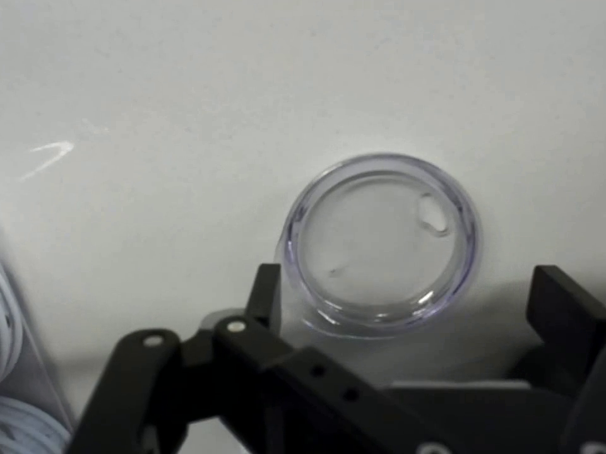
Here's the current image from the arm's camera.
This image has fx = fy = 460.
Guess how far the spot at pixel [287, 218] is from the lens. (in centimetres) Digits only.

19.1

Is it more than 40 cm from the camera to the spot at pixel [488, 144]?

No

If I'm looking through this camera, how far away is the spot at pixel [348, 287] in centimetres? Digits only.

20.2

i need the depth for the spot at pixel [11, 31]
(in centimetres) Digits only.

17.0

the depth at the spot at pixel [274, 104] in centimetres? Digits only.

17.5

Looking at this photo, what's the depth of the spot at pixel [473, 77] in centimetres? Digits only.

16.7

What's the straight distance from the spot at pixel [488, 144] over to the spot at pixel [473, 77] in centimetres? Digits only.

2.6

